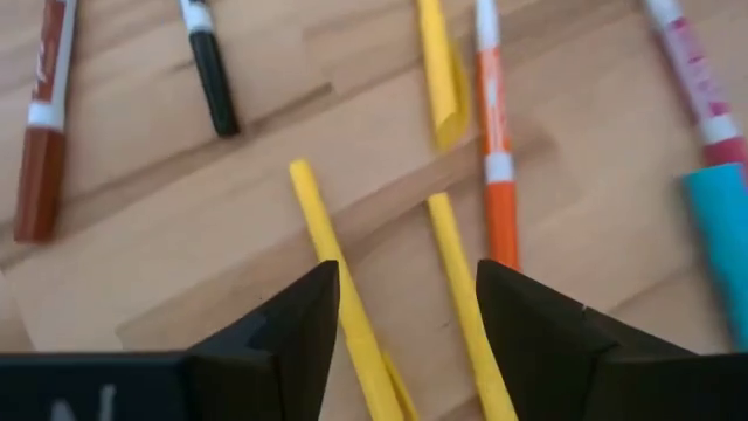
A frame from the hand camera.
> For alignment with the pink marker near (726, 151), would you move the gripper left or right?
Right
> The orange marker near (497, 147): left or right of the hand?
Right
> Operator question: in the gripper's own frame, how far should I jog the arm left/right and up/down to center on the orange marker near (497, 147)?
Right 4.1 centimetres / up 2.7 centimetres
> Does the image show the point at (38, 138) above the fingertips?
Yes
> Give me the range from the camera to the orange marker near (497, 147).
16.1 centimetres
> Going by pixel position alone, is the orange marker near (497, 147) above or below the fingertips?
Above
